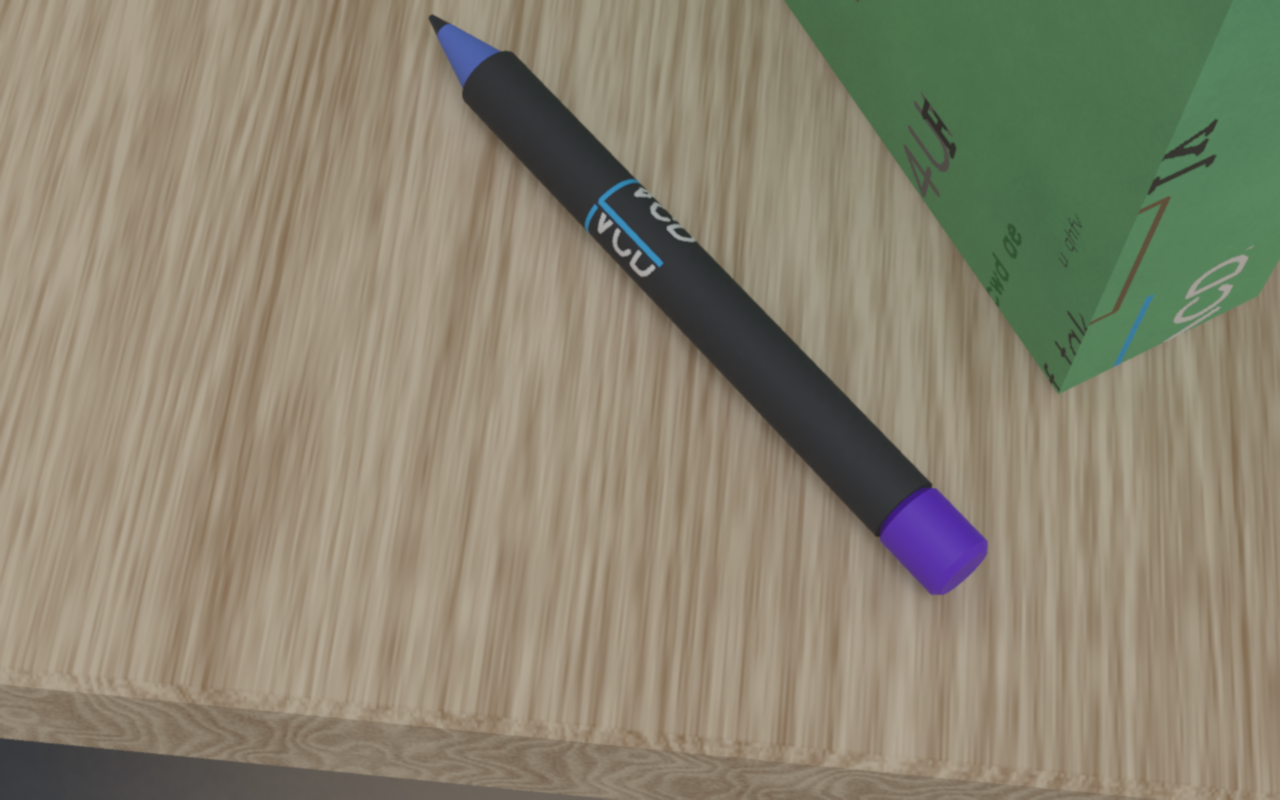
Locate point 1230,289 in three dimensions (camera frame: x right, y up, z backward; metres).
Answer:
(0.084, 0.016, -0.285)

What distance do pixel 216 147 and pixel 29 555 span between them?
0.227ft

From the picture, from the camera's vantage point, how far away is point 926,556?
0.266m

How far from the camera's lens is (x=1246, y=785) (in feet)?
0.858

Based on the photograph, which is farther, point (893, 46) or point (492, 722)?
point (893, 46)

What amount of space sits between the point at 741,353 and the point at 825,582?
0.033 m

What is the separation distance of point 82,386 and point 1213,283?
159 millimetres

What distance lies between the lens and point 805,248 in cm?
29.7

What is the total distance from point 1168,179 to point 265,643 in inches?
5.13

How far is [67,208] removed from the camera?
0.298m

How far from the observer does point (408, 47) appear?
0.312 meters

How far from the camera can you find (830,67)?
31.2 centimetres

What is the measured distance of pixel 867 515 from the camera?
0.270 metres

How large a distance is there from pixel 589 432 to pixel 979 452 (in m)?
0.055

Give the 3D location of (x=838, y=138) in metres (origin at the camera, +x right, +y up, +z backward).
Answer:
(0.030, 0.040, -0.306)

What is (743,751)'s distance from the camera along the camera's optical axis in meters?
0.264

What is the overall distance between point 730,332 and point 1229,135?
7.4cm

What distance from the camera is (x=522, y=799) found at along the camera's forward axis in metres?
1.050

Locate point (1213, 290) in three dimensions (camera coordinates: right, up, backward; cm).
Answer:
(8.0, 1.5, -28.1)
